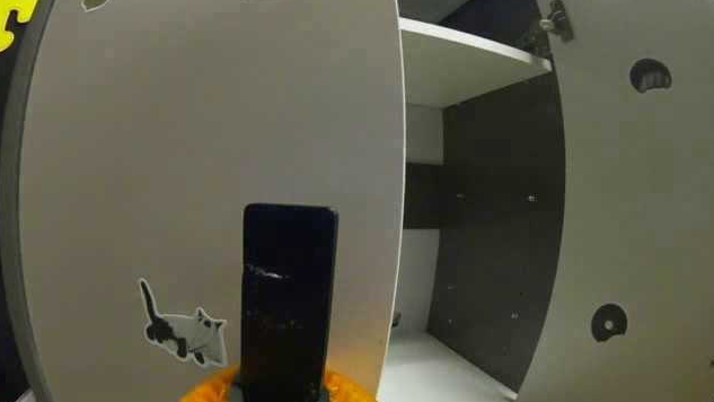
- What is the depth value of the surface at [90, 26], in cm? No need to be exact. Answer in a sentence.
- Along the camera's viewing axis, the surface at [90, 26] is 12 centimeters out.
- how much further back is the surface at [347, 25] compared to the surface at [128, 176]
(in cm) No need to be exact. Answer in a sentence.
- Compared with the surface at [128, 176], the surface at [347, 25] is farther from the lens by 2 centimeters.
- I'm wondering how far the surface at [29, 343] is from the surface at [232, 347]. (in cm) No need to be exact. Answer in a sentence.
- Going straight from the surface at [232, 347] to the surface at [29, 343] covers 11 centimeters.
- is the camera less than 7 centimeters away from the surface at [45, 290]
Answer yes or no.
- No.
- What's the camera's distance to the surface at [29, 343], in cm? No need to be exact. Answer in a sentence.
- From the lens, the surface at [29, 343] is about 12 centimeters away.
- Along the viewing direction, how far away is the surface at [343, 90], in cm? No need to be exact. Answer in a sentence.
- The distance from the camera to the surface at [343, 90] is 15 centimeters.
